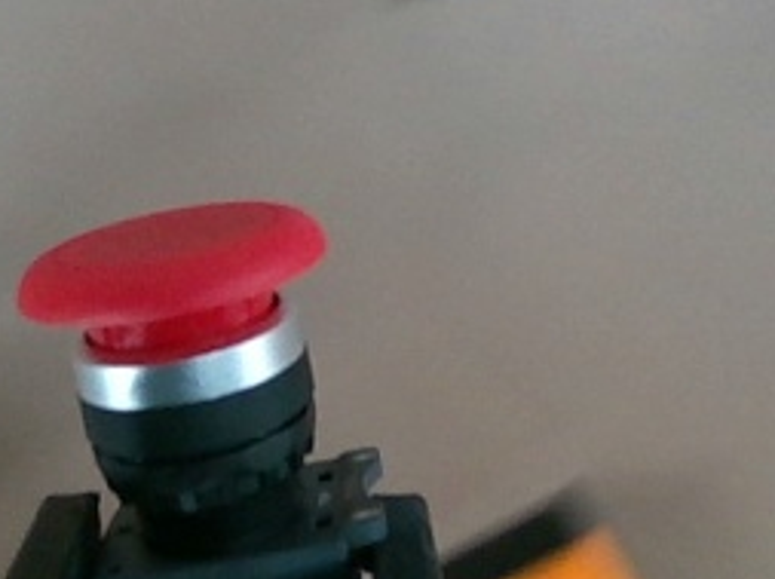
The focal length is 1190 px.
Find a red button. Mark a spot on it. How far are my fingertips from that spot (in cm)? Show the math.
Where the fingertips would meet: pixel (232, 556), depth ≈ 16.4 cm
Red button: pixel (163, 286), depth ≈ 14.6 cm
Forward = object depth − fingertip depth = 14.6 − 16.4 = -1.8 cm
Right of the fingertips ≈ -0.7 cm
Down from the fingertips ≈ -4.0 cm
Distance = √(forward² + right² + down²) = √((-1.8)² + (-0.7)² + (-4.0)²) = 4.4 cm
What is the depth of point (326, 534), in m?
0.144
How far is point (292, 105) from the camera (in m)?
0.391
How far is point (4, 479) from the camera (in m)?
0.428
